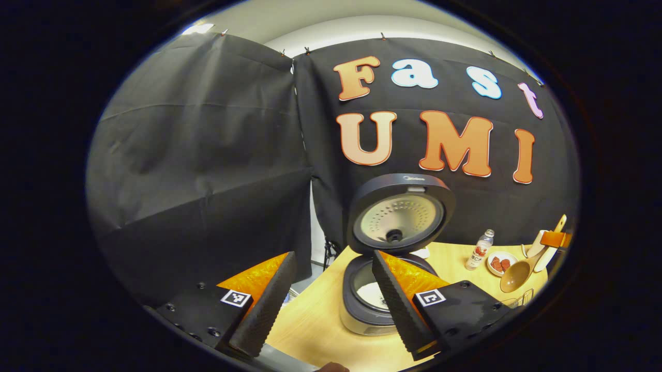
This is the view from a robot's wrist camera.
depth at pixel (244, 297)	6.2 cm
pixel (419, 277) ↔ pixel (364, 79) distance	96.5 cm
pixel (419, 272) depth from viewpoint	9.4 cm
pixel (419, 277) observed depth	8.7 cm
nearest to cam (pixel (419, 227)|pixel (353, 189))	Pixel (419, 227)
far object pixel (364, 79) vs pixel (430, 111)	Pixel (364, 79)
